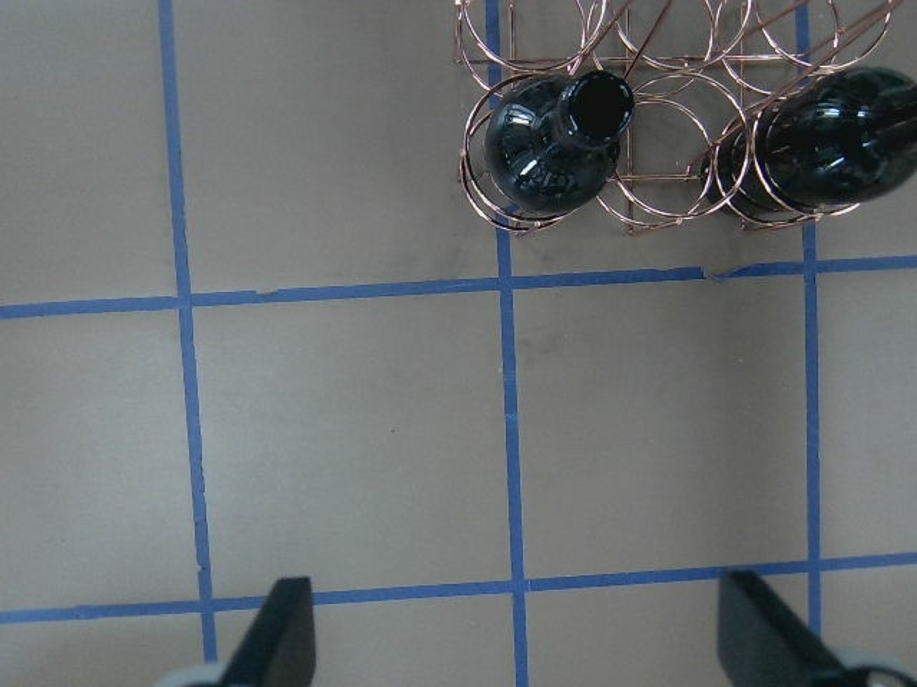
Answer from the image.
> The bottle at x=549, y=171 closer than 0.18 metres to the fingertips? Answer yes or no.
no
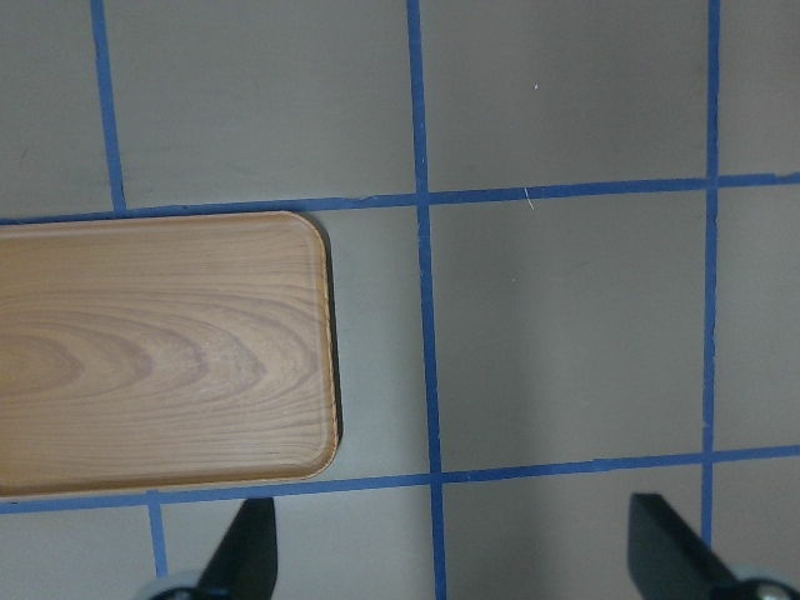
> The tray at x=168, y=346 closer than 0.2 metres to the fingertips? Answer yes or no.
no
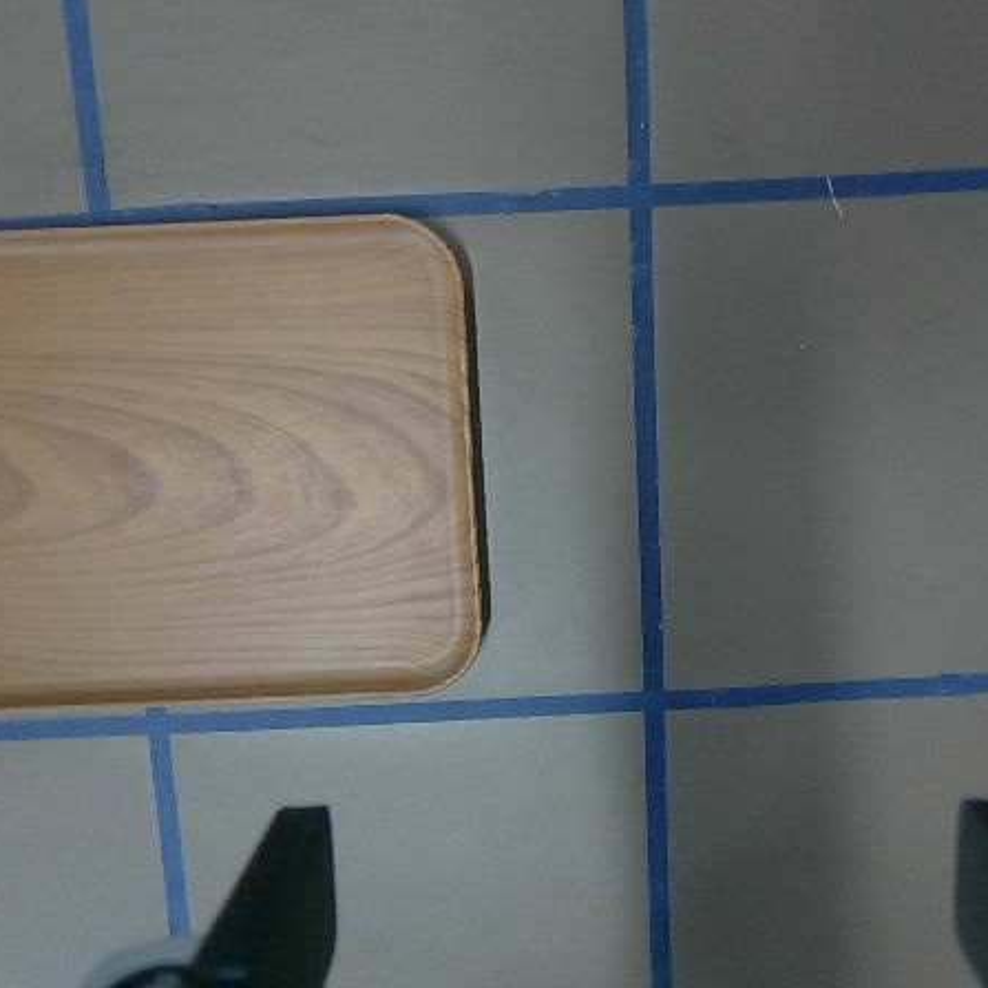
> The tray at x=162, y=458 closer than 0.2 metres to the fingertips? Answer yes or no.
no
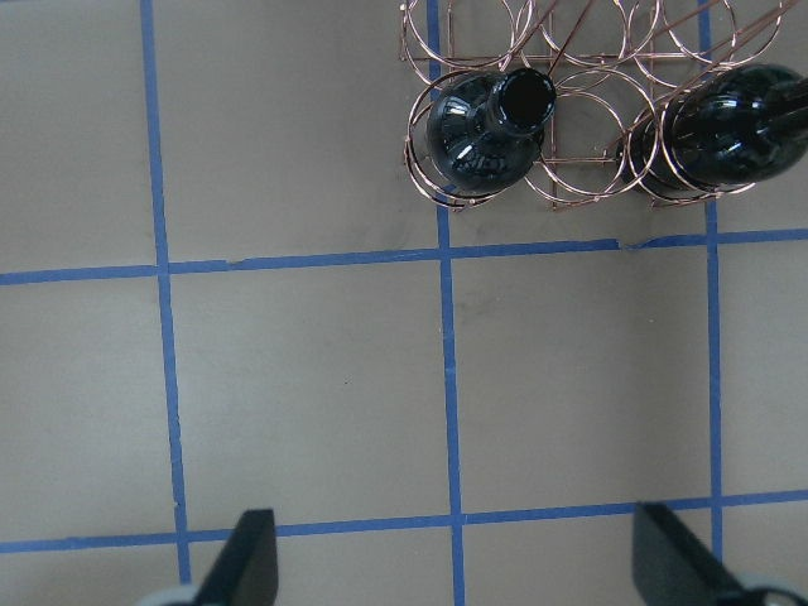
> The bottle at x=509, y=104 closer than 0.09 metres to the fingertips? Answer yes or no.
no
